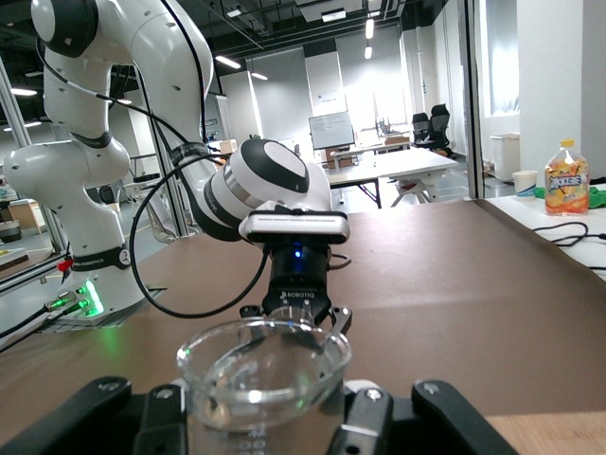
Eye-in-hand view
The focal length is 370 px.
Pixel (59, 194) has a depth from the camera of 72.3 cm.
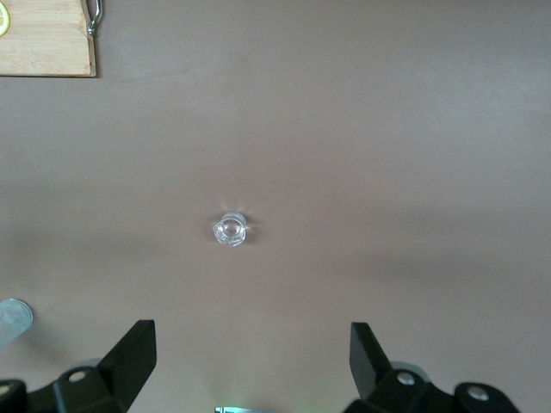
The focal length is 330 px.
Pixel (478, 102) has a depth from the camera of 52.9 cm.
